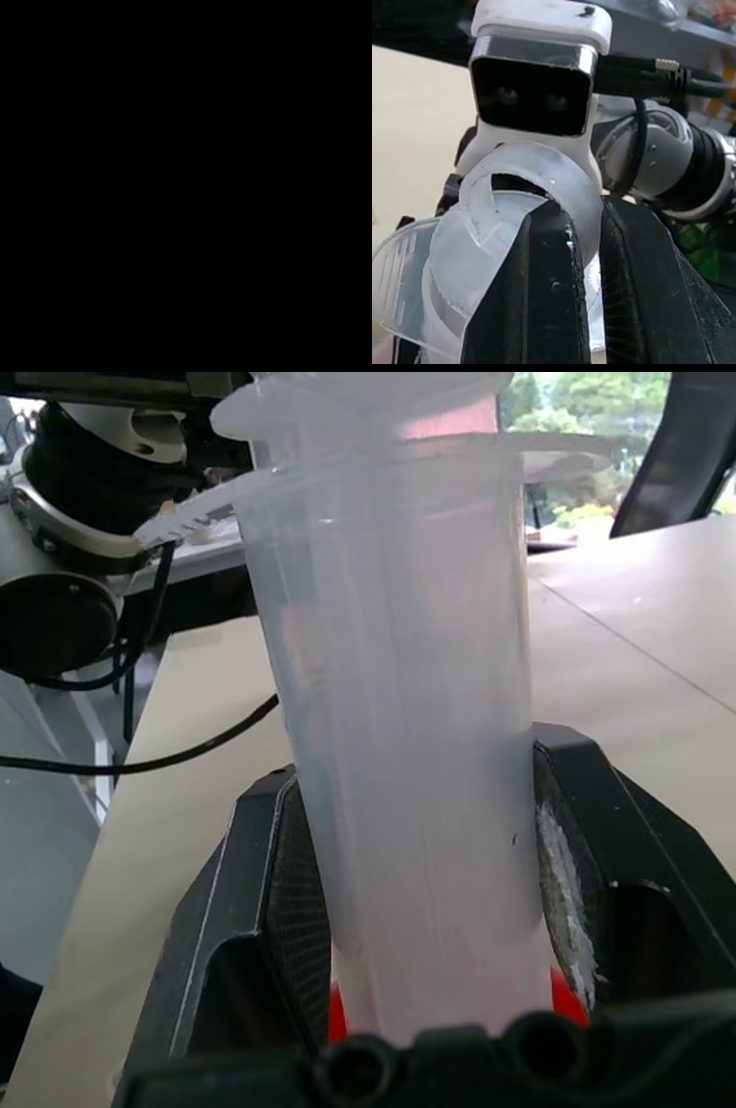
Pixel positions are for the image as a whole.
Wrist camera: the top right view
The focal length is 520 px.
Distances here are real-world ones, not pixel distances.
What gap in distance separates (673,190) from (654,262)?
268 millimetres

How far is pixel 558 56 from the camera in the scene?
177 millimetres

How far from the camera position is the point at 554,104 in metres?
0.188

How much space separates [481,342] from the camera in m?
0.064

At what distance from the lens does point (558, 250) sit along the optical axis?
0.074 m

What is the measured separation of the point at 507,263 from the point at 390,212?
0.347 metres

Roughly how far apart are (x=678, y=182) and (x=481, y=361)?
28.4 cm

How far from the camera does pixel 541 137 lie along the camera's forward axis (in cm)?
20.2

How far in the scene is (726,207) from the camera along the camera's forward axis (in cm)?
35.6

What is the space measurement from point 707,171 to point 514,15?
20.0 centimetres

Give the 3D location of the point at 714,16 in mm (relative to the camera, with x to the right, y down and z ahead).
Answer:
(448, -464, 1439)

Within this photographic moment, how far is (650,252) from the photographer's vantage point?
0.076 m

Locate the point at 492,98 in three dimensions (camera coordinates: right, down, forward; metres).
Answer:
(-0.023, -0.032, 0.194)

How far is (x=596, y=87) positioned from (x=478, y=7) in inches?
2.10

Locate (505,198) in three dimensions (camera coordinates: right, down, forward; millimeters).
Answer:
(-12, 4, 129)

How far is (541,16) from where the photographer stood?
0.182 m

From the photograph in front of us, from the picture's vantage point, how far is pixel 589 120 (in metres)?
0.195
